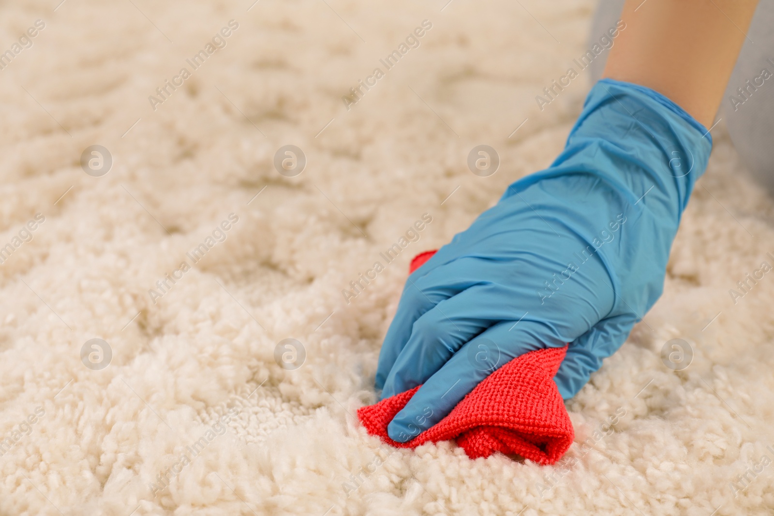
What's the depth of the red cleaning rag in this frame?
approximately 309 mm
Planning a pinch grasp on the blue rubber glove: how wide is it?
approximately 88 mm
Say how far the blue rubber glove near (552, 258) is from the red cleaning rag near (495, 411).
approximately 83 mm
